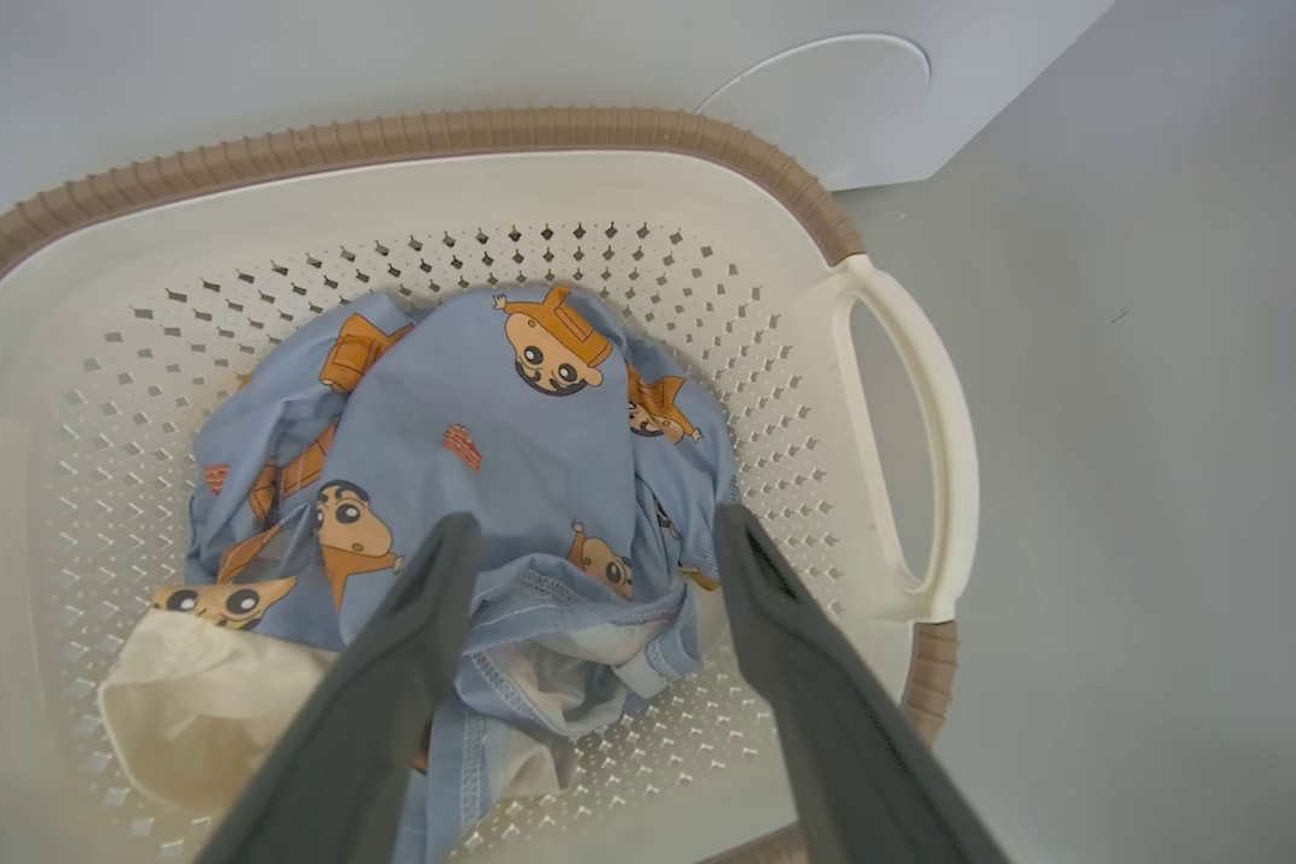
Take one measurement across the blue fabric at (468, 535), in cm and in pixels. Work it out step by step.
Real size ≈ 19.3 cm
Endpoints: (286, 340), (626, 704)
Size in the image = sqrt((626 - 286)^2 + (704 - 340)^2) = 498 px
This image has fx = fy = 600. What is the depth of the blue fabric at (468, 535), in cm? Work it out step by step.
Distance = focal length * real size / size in the image = 600 * 19.3 / 498 = 23.3 cm
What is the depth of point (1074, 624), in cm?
31.0
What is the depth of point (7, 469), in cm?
17.2
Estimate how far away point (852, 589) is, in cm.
19.7
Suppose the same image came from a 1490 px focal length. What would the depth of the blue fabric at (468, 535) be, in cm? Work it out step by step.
Distance = focal length * real size / size in the image = 1490 * 19.3 / 498 = 57.7 cm
